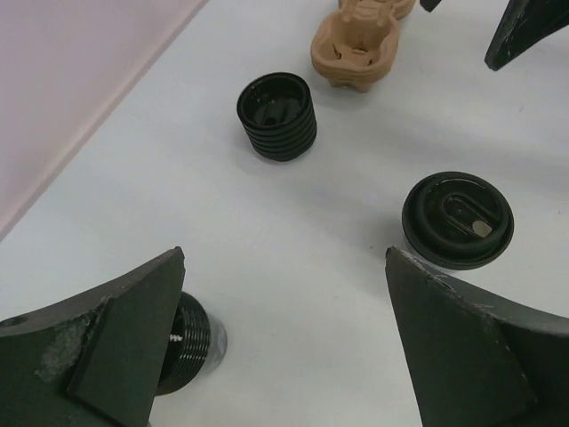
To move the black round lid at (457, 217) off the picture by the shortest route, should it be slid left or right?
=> right
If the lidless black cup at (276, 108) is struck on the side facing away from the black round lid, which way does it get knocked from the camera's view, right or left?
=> right
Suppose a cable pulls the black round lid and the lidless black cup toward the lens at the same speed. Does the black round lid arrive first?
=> yes
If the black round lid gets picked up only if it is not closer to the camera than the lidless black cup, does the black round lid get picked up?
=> no
